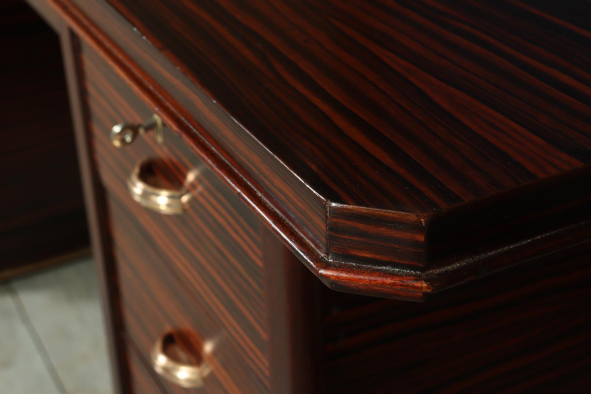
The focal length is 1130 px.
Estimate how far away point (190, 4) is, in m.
1.32
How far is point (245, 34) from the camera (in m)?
1.25
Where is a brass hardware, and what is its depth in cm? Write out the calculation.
Position in the image: (159, 193)
Edges: (127, 181), (190, 199)
Apparent span = √((190 − 127)² + (199 − 181)²) = 66 px
Physical span ≈ 8.0 cm
Depth = focal length × physical span ÷ apparent span = 1130 × 8.0 ÷ 66 = 137.0 cm
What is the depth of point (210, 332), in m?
1.42
